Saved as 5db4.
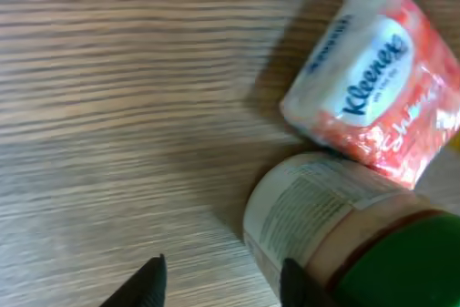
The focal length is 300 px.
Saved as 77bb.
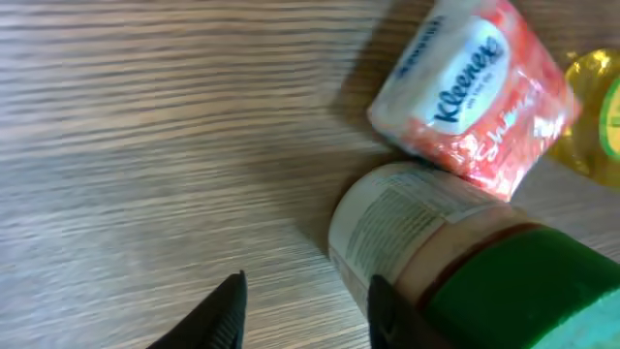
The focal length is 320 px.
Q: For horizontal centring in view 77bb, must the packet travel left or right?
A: left
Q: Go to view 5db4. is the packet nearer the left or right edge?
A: right
